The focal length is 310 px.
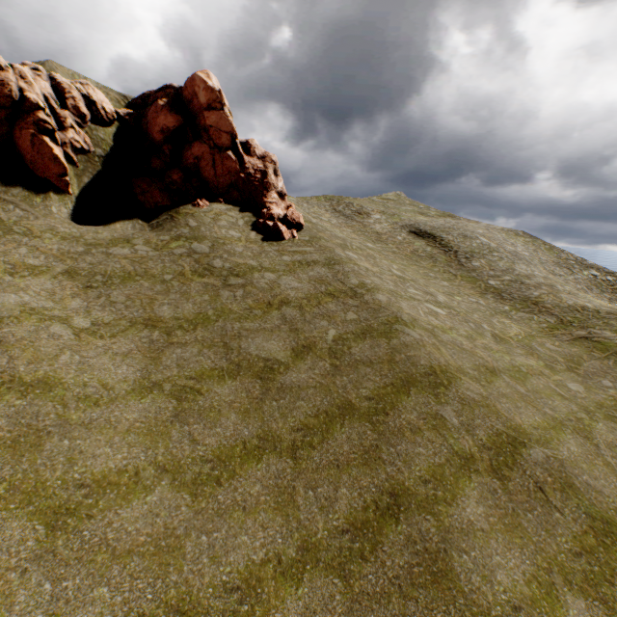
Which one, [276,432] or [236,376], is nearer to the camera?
[276,432]

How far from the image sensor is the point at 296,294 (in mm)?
16156

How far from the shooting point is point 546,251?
4544 centimetres

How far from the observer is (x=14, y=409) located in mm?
8453

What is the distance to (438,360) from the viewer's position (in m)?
13.8

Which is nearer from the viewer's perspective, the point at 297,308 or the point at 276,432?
the point at 276,432

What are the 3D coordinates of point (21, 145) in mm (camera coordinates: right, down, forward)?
(-14904, -8492, 16031)

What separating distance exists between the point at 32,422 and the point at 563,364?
988 inches

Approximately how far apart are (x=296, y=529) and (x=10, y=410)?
8407mm

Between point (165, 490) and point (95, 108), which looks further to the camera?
point (95, 108)

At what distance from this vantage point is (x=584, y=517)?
9.62 m

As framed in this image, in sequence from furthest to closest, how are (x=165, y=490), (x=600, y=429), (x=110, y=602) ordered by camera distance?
(x=600, y=429) > (x=165, y=490) > (x=110, y=602)

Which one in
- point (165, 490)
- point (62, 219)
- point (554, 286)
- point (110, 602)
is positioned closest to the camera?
point (110, 602)

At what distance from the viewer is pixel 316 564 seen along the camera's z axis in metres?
7.71

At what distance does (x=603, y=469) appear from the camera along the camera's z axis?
1144 centimetres

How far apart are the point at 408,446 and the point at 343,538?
11.7 ft

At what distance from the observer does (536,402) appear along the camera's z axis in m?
14.2

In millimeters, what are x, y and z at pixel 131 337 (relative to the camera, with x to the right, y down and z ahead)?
(-6931, 1152, 12086)

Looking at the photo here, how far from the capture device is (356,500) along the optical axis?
8.98 m

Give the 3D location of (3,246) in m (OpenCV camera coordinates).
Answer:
(-13.05, -2.66, 13.20)

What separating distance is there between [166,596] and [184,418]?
4392 millimetres

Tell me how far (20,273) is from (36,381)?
236 inches

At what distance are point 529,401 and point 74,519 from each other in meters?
17.0
